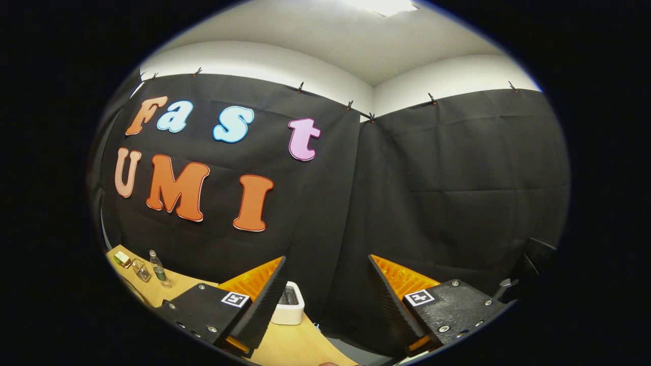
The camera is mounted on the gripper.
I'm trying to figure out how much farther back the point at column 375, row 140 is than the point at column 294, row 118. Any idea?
roughly 16.8 centimetres

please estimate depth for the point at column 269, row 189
roughly 68.1 centimetres

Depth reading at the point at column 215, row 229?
roughly 56.5 centimetres

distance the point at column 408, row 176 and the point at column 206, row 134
roughly 95.1 centimetres

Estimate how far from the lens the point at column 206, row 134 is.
roughly 52.4 centimetres

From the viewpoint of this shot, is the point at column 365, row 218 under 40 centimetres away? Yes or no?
no

